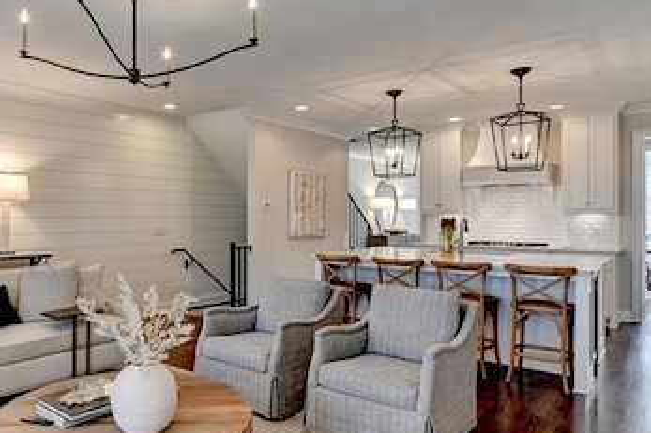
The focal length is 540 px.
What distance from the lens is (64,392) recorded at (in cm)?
250

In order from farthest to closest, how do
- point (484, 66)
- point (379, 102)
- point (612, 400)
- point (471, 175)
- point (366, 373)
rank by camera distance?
point (471, 175)
point (379, 102)
point (484, 66)
point (612, 400)
point (366, 373)

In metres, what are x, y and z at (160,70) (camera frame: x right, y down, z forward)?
(-1.48, -1.29, 4.68)

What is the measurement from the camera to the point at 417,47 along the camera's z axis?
4.30 m

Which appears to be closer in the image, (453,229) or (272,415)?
(272,415)

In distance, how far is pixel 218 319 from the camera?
3775mm

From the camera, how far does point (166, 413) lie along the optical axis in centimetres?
214

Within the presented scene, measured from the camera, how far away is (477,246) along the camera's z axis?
23.6ft

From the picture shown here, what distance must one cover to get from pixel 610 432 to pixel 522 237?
4.31 metres

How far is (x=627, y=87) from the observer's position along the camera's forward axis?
581cm

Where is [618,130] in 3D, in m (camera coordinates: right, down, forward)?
(3.36, -1.00, 6.91)

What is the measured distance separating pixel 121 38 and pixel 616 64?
4.06 meters

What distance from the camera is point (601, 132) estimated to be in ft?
22.7

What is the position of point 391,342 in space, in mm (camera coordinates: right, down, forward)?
(378, 771, 3372)

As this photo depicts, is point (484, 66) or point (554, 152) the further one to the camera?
point (554, 152)

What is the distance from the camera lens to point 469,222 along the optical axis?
313 inches

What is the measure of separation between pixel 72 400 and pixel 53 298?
6.33ft

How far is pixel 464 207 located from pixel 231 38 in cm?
489

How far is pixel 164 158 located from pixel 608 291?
17.1ft

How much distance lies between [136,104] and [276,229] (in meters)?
2.26

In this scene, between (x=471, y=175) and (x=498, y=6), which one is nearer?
(x=498, y=6)

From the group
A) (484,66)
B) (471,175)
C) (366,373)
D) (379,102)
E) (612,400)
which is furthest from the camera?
(471,175)

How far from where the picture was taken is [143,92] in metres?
5.51
